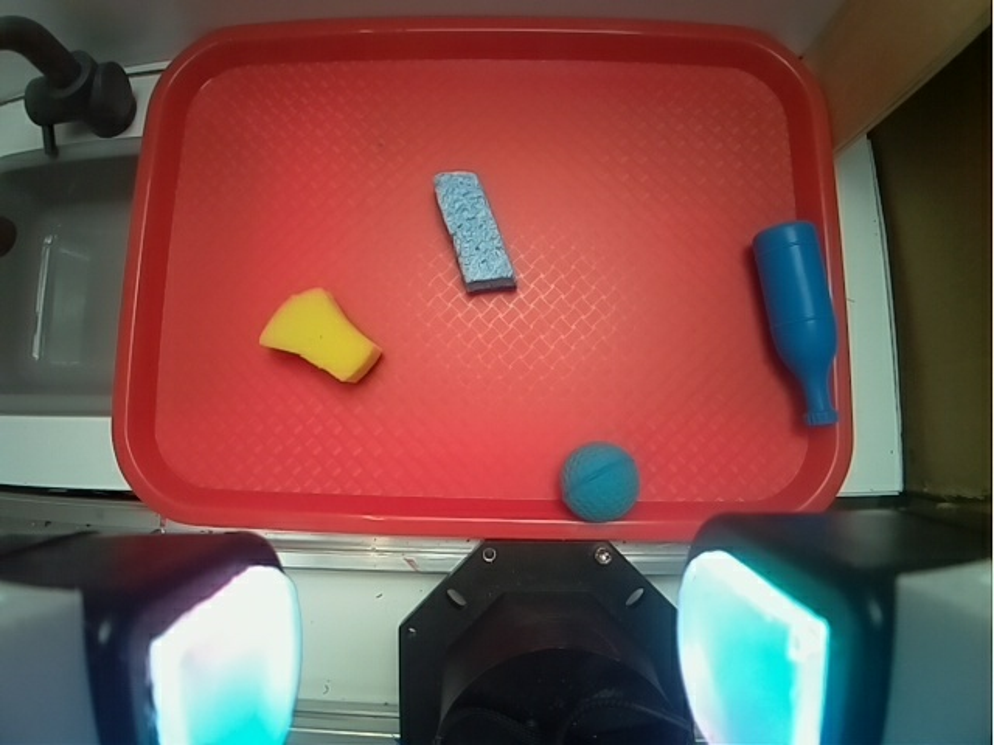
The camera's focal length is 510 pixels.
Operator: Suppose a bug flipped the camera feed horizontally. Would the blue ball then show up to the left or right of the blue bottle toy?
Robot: right
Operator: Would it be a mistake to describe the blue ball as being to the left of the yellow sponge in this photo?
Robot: yes
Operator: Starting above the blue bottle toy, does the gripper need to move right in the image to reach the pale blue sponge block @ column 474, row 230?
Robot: no
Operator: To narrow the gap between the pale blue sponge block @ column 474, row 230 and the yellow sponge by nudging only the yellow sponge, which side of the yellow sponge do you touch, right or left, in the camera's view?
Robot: left
